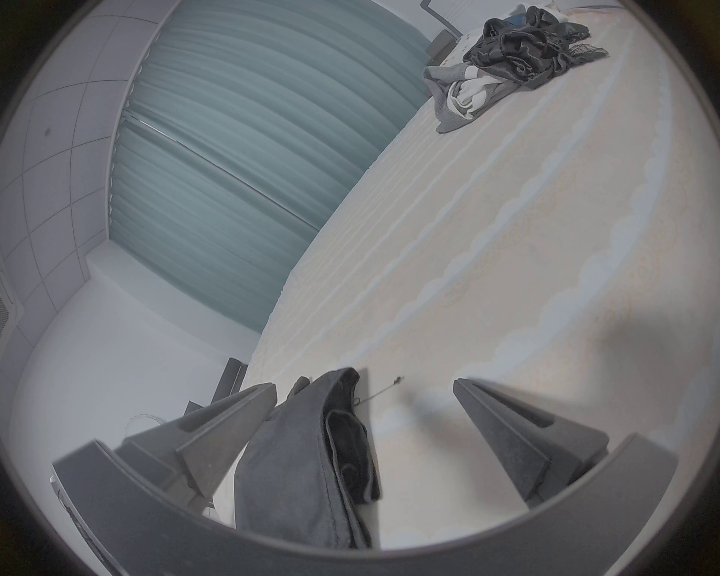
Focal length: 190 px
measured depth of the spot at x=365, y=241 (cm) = 34
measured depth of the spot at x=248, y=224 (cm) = 147
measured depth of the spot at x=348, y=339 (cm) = 21
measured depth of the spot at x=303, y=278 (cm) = 70
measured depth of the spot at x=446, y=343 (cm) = 11
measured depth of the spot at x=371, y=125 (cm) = 108
